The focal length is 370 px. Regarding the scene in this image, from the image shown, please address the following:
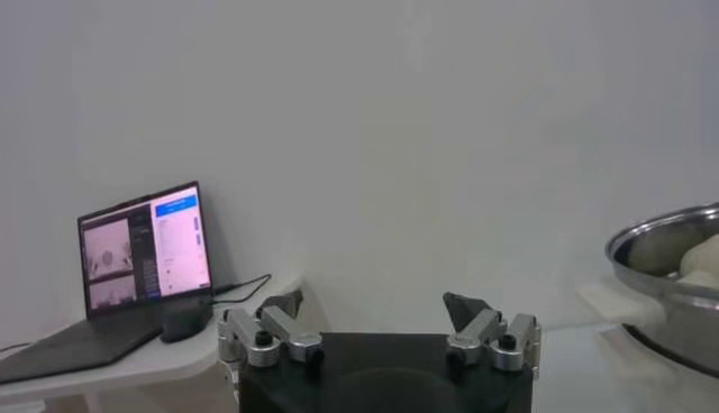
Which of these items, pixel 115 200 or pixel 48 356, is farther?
pixel 115 200

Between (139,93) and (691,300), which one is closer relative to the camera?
(691,300)

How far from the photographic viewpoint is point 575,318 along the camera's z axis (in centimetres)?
66.1

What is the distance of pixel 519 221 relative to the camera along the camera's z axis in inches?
26.15

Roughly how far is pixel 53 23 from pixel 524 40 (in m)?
1.021

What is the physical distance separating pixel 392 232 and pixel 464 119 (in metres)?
0.250

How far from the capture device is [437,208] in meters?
0.697

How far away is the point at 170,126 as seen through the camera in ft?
2.666

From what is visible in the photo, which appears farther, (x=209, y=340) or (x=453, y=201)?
(x=453, y=201)

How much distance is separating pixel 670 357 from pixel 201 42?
35.04 inches

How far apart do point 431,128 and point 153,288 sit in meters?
0.678

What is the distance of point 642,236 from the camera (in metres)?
0.451

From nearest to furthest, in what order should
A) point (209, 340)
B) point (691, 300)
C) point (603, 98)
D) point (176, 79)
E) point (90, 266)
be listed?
point (691, 300) < point (209, 340) < point (603, 98) < point (176, 79) < point (90, 266)

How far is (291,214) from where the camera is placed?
77.2 centimetres

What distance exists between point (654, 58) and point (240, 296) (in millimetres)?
819

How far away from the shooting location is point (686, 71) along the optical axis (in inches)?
22.39

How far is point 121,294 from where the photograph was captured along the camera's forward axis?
82.3 cm

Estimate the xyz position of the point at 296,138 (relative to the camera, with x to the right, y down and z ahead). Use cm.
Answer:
(-13.2, -14.0, 74.7)

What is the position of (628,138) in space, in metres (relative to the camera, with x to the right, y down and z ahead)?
(0.440, -0.115, 0.602)

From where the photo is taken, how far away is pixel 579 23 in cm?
59.7

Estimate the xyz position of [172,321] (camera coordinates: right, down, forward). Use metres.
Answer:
(-0.295, 0.177, 0.574)

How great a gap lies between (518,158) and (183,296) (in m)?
0.720

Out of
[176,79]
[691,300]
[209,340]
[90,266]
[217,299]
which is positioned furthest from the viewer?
[90,266]
